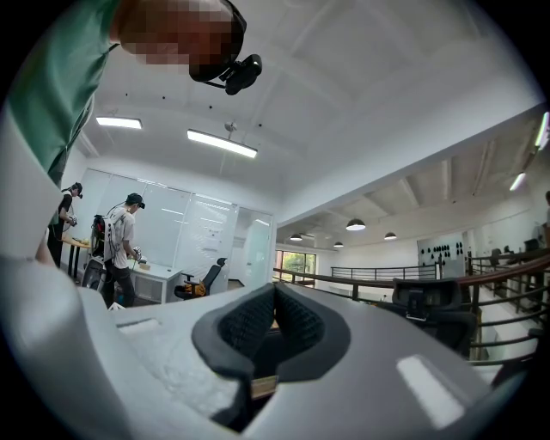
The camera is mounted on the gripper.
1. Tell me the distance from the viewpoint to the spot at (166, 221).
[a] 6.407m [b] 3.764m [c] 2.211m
c
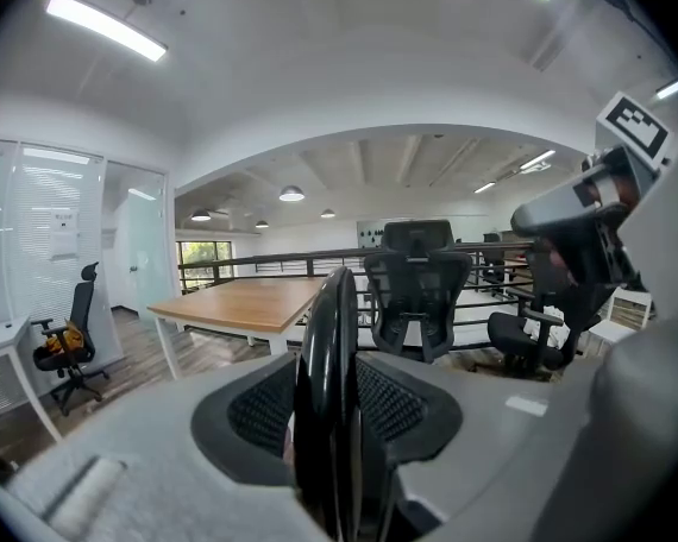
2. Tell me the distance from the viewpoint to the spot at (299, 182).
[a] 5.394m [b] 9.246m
a
